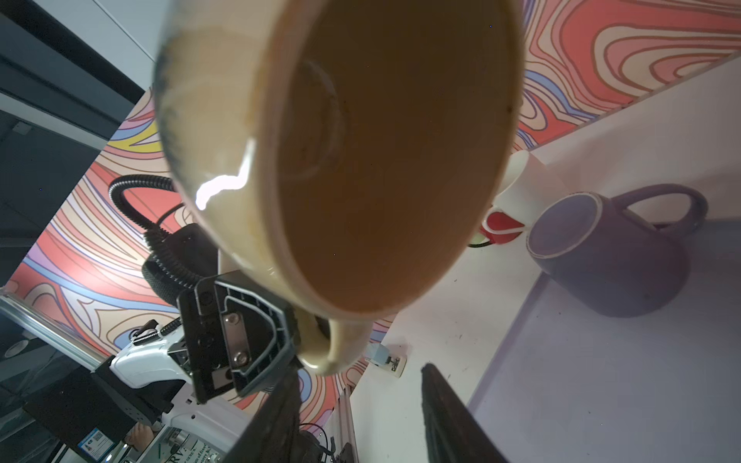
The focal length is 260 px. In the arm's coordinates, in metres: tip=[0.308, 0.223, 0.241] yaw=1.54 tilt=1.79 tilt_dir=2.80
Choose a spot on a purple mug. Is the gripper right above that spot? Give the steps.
Purple mug: at (609, 256)
Going straight down, the gripper lands: below the picture
Offset right in the picture ≈ 0.142 m
Offset up in the picture ≈ 0.122 m
Picture right, in the arm's axes = (cos(yaw), sin(yaw)) = (cos(1.54), sin(1.54)) = (0.031, 1.000)
Picture up, in the arm's axes = (-sin(yaw), cos(yaw)) = (-1.000, 0.031)
Move = offset right × picture right + offset up × picture up = 0.142 × (0.031, 1.000) + 0.122 × (-1.000, 0.031) = (-0.118, 0.146) m
Target = tip + move = (0.308, 0.223) + (-0.118, 0.146) = (0.190, 0.369) m
Length of the move = √((-0.118)² + 0.146²) = 0.188 m
Lined up (within 0.02 m)? 0.188 ≥ 0.02, so no
